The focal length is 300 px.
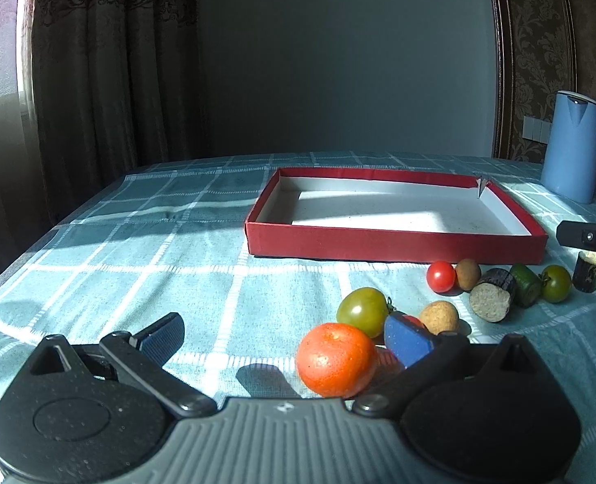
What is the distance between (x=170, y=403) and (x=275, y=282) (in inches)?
7.62

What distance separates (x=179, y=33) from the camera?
38.86 inches

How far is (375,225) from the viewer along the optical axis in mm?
336

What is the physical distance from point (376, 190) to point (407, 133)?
84.2 cm

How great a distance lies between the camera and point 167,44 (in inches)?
36.61

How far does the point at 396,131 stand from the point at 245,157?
2.413 ft

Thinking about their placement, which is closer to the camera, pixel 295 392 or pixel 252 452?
pixel 252 452

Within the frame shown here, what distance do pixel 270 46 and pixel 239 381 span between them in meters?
1.262

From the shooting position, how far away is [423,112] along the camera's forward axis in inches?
41.26

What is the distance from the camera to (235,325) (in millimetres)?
206

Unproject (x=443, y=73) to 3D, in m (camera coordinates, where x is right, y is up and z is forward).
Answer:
(0.570, 0.647, 0.950)

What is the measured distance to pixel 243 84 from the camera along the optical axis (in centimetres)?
116.1

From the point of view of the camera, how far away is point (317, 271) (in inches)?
10.44

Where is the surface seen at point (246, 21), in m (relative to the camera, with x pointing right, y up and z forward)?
(-0.205, 0.928, 1.024)

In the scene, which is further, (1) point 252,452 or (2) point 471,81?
(2) point 471,81

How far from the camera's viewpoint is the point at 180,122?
1.104 meters

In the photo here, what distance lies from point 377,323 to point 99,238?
0.334 meters

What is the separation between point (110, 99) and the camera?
68.0 cm

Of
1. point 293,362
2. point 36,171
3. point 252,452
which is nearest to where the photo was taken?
point 252,452

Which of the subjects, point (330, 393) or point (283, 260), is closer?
point (330, 393)

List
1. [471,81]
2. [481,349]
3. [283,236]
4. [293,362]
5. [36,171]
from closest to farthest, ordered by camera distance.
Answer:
[481,349] < [293,362] < [283,236] < [36,171] < [471,81]

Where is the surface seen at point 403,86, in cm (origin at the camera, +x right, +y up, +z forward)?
(41.6, 60.0, 102.2)

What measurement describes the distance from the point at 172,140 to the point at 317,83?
0.625 m
